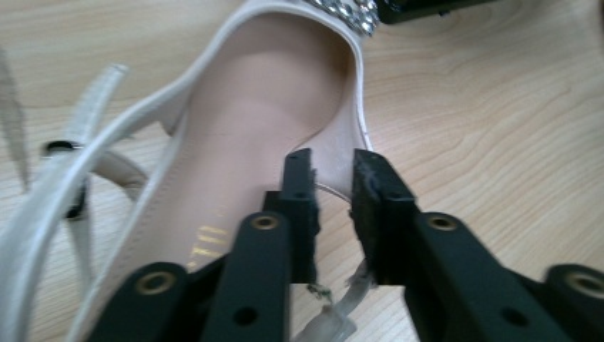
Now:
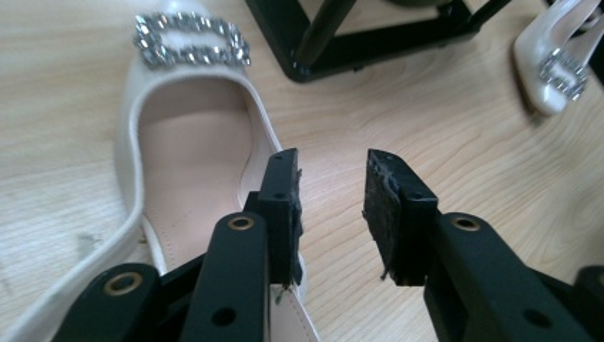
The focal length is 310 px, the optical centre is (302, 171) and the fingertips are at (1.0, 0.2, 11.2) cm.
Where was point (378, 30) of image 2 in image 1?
out of view
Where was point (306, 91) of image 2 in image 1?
[395, 33]
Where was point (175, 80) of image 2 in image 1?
[292, 12]
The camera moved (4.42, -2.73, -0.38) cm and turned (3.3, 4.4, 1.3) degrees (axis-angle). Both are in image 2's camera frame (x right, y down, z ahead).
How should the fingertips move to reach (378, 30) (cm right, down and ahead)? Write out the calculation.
Same point in image 1: out of view, so can't triangulate
Depth by eye: about 27.6 cm
Right of the camera = (x - centre x) * depth / focal length = (378 - 302) * 27.6 / 310 = 6.8 cm
Down from the camera = (y - centre y) * depth / focal length = (30 - 171) * 27.6 / 310 = -12.6 cm
Offset = (right, down, depth) - fingertips = (6.8, -12.6, 27.6) - (1.0, 0.2, 11.2) = (5.8, -12.8, 16.4) cm
Is that point where the fingertips would close? no
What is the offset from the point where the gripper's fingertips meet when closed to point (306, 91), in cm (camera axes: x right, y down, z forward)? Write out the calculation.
Same point in image 1: (395, 33)
Lens distortion: small
Without the rotation = (395, 33) rotated by (-3.3, -4.4, -1.3) degrees = (365, 55)
Shift in x = 365 - 306 = 59 px
Pixels from centre = 365 - 302 = 63 px
Depth = (focal length * move right - pixels from centre * move ahead) / shift = (310 * 4.42 - 63 * (-0.38)) / 59 = (1370.2 - (-23.94)) / 59 = 1394.14 / 59 = 23.6 cm
Right of the camera = (x - centre x) * depth / focal length = (306 - 302) * 23.6 / 310 = 0.3 cm
Down from the camera = (y - centre y) * depth / focal length = (91 - 171) * 23.6 / 310 = -6.1 cm
Offset = (right, down, depth) - fingertips = (0.3, -6.1, 23.6) - (1.0, 0.2, 11.2) = (-0.7, -6.3, 12.4) cm
Is that point where the fingertips would close? no
